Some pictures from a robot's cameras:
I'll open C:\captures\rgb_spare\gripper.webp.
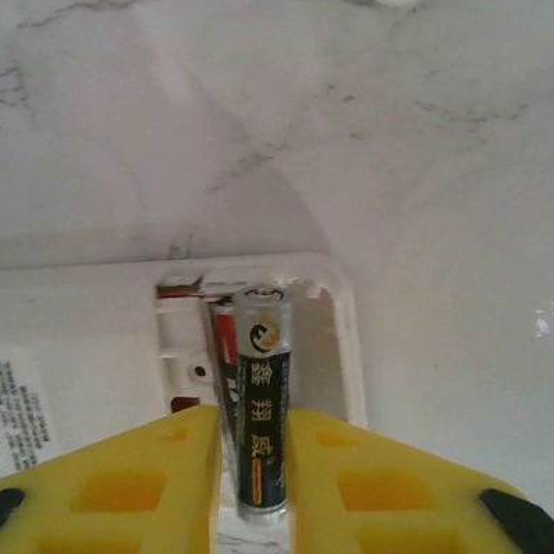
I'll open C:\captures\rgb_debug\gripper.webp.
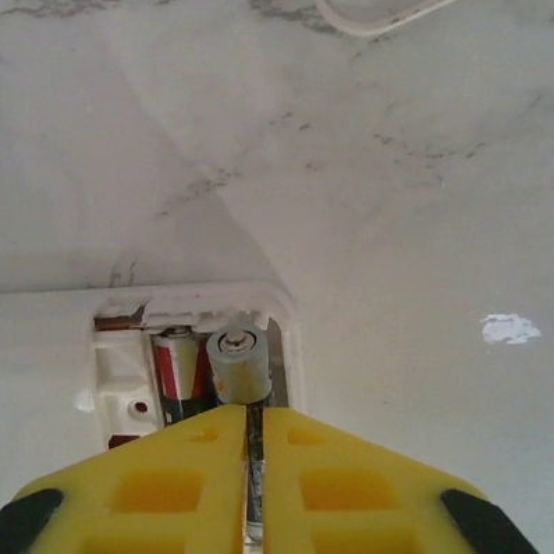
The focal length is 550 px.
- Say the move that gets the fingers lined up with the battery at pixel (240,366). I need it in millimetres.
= left by 2; up by 14
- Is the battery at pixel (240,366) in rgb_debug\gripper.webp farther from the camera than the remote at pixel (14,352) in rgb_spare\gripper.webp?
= no
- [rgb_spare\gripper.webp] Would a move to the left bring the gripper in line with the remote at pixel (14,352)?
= yes
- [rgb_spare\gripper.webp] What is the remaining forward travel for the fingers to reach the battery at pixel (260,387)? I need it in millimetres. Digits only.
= 6
